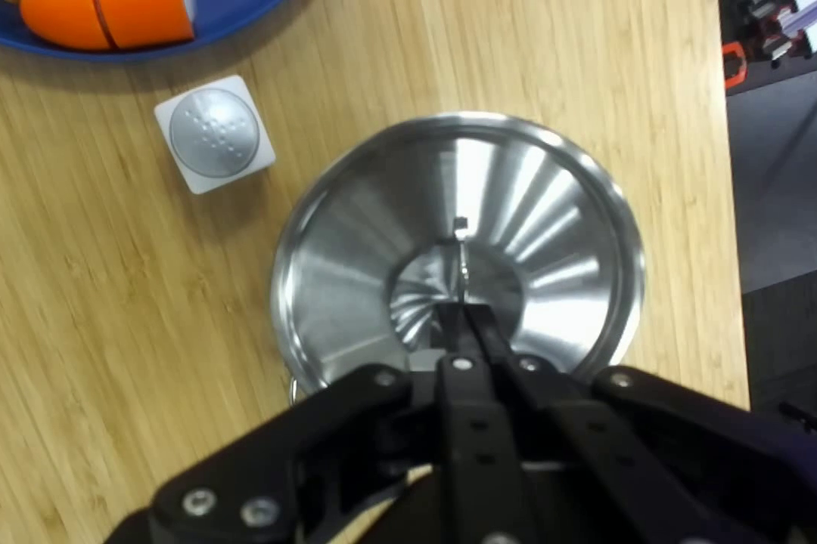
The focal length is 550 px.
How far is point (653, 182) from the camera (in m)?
0.298
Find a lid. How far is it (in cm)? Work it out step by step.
Pixel: (352, 257)
Opposite edges: (274, 260), (639, 235)
Size in pixels = √((639 − 274)² + (260 − 235)²) = 366 px
True size ≈ 11.5 cm
Distance = focal length × true size / size in pixels = 550 × 11.5 / 366 = 17.3 cm
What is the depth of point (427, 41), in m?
0.262
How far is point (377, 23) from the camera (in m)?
0.257
